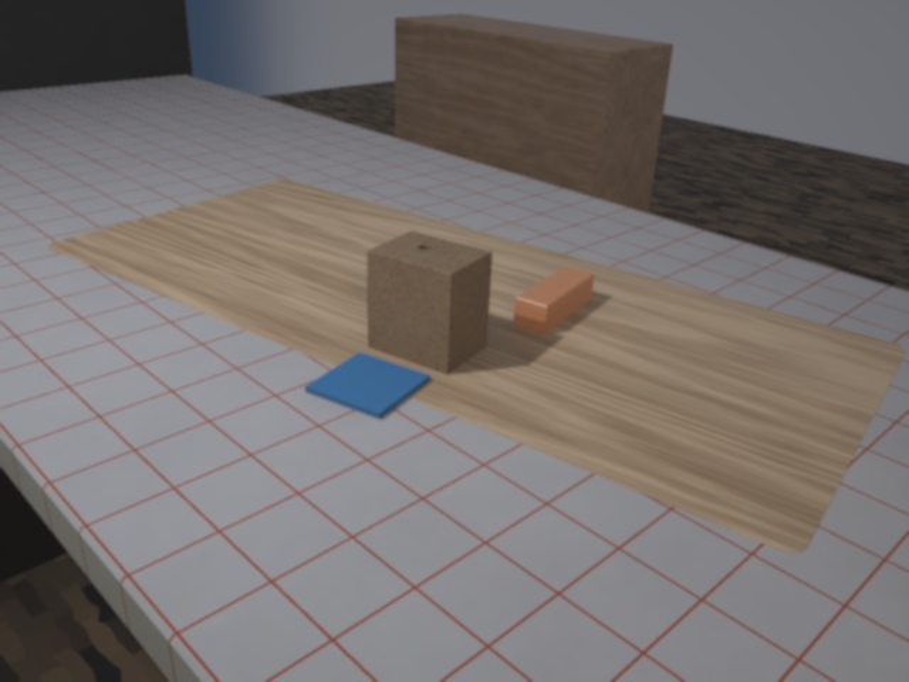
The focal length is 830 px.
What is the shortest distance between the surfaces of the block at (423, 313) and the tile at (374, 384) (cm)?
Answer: 1.2
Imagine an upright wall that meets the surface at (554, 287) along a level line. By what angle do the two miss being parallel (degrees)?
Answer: 90
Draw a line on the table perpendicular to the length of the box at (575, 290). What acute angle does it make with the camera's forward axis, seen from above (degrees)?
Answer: 56
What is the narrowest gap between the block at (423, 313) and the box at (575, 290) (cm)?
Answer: 3.9
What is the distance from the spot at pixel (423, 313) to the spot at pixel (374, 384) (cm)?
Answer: 5.2
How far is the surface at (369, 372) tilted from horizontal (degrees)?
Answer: 0
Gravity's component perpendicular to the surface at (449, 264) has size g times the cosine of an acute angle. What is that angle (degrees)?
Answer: 1
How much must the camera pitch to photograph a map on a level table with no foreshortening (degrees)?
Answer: 63
